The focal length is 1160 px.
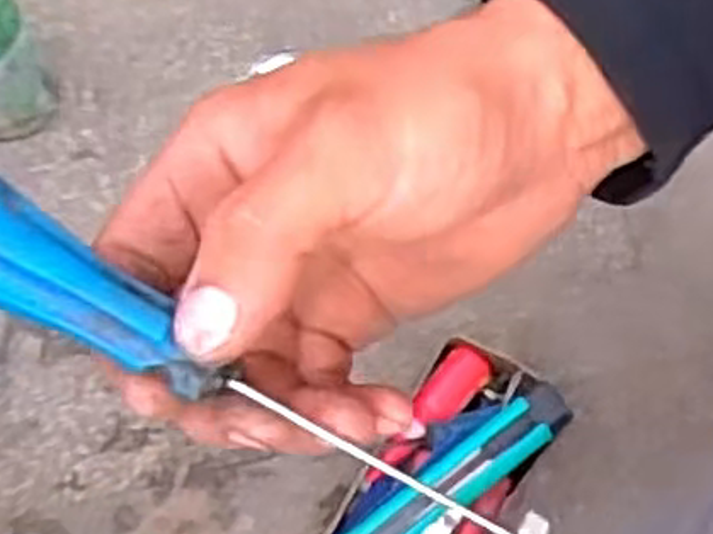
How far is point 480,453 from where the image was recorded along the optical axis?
61.3 centimetres

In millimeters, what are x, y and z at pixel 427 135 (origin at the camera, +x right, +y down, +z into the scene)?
(16, -30, 270)

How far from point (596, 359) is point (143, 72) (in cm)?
32.7

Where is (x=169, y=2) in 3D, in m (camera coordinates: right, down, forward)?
(-0.117, -0.165, 0.744)

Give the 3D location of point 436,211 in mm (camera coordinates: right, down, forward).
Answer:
(19, -13, 274)

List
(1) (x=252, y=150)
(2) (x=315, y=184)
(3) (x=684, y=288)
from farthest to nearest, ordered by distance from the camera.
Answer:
1. (3) (x=684, y=288)
2. (1) (x=252, y=150)
3. (2) (x=315, y=184)

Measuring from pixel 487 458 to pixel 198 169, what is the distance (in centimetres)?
36.0

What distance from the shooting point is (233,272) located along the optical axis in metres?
0.26

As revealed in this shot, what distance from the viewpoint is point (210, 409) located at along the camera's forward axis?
0.28 meters

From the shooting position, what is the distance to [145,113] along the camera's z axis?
72.3 centimetres

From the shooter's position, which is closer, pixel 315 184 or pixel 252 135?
pixel 315 184

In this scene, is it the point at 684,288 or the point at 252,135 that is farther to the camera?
the point at 684,288

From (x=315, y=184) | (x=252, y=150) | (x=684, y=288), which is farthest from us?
(x=684, y=288)

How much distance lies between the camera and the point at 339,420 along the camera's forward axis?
28.4 cm

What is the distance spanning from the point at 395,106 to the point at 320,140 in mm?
21

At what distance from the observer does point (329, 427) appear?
0.28 m

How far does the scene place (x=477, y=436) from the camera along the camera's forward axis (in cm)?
62.0

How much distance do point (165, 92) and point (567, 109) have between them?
46.7 centimetres

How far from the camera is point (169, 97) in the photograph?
28.56 inches

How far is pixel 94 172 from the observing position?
28.14 inches

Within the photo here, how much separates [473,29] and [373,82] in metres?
0.03

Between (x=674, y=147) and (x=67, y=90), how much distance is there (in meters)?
0.48
